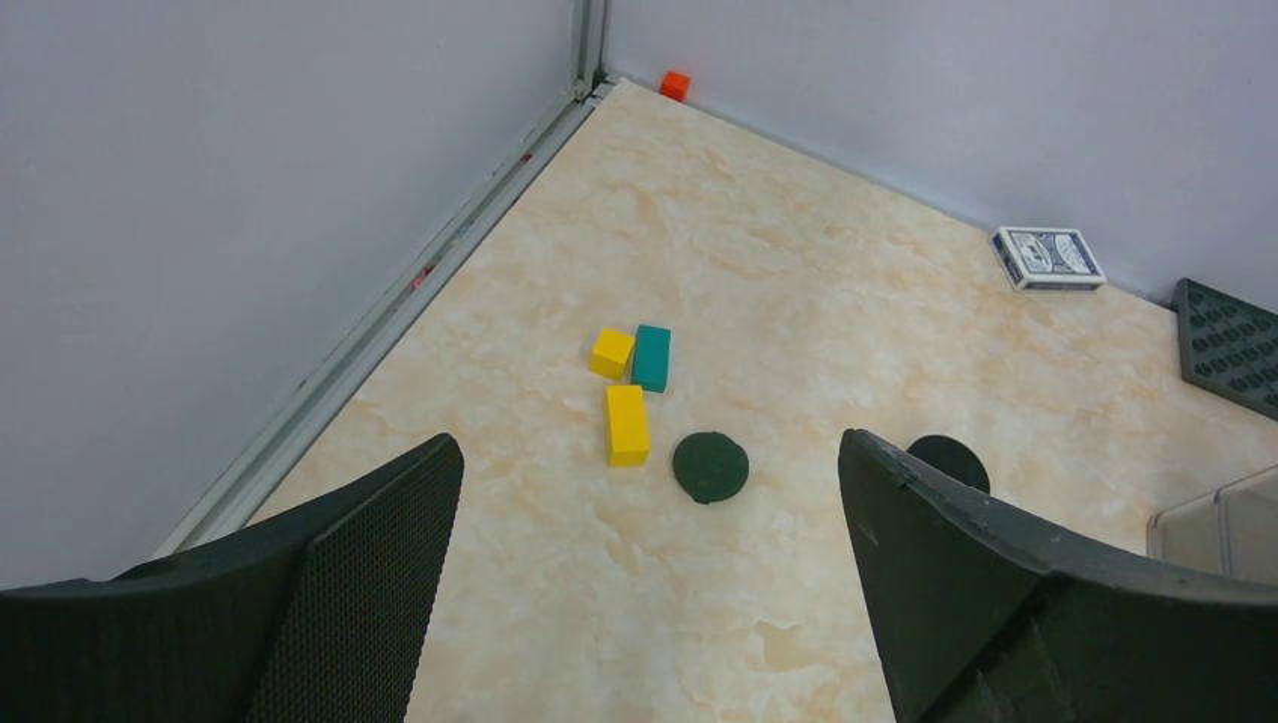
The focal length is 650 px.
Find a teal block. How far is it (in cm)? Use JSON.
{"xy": [650, 369], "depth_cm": 47.6}
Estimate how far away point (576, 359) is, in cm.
48.6
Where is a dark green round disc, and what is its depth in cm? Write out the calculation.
Position in the image: (712, 463)
Opposite edges: (683, 439), (736, 492)
Apparent size = √((736 − 683)² + (492 − 439)²) = 75 px
Real size ≈ 5.1 cm
Distance = focal length × real size / apparent size = 650 × 5.1 / 75 = 44.2 cm
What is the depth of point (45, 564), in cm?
34.5
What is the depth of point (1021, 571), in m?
0.07
